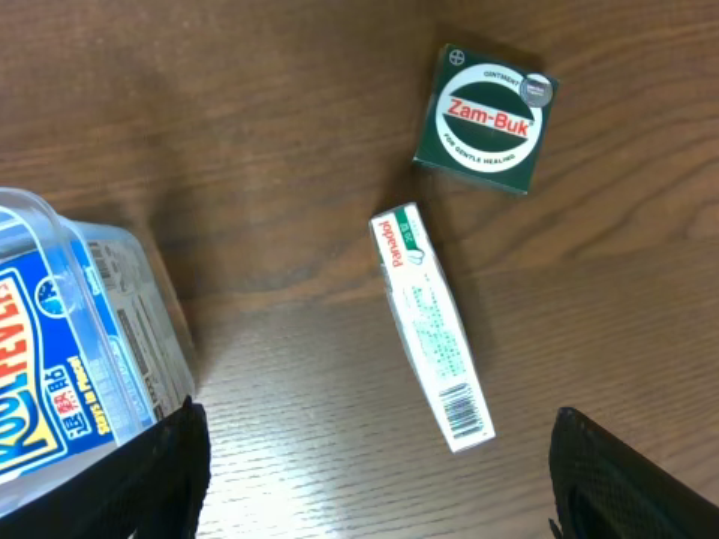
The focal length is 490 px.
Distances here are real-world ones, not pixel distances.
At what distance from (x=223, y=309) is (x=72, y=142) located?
12.3cm

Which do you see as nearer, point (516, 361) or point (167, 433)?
point (167, 433)

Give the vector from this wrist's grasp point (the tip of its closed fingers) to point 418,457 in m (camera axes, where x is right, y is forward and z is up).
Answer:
(0.032, 0.191, -0.077)

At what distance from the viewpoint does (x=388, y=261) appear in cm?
22.7

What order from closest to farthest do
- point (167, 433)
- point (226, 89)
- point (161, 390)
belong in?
point (167, 433) → point (161, 390) → point (226, 89)

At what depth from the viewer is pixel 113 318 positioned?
0.680 feet

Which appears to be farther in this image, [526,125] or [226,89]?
[226,89]

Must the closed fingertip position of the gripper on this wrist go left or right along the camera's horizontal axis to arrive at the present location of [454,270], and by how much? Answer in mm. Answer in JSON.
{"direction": "right", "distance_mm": 51}

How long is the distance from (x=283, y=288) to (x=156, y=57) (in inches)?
5.70

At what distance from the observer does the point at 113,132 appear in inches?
10.68

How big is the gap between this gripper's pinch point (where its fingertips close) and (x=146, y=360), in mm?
164

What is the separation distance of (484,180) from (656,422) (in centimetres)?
18.5

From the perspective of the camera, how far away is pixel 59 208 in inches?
10.75

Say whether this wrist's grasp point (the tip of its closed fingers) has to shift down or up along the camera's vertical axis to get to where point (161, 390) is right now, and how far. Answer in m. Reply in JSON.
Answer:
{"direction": "down", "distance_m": 0.022}

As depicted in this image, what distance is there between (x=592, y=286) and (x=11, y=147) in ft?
1.104

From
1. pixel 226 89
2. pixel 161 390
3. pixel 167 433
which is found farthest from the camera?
pixel 226 89

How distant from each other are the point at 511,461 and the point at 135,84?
0.305m

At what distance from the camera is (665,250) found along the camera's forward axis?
0.280 metres

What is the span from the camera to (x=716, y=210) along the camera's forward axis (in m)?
0.279

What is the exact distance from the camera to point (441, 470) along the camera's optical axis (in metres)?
0.287

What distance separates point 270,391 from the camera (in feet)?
0.925

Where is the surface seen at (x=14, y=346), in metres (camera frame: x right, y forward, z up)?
(-0.169, 0.243, -0.038)

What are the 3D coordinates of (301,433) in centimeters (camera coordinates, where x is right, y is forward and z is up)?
(-3.3, 28.4, -9.5)

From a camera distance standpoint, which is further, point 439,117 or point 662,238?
point 662,238

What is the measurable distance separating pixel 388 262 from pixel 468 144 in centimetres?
7.8

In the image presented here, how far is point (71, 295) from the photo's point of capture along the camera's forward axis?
0.578 ft

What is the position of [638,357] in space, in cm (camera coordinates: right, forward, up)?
(16.8, 28.4, -5.3)
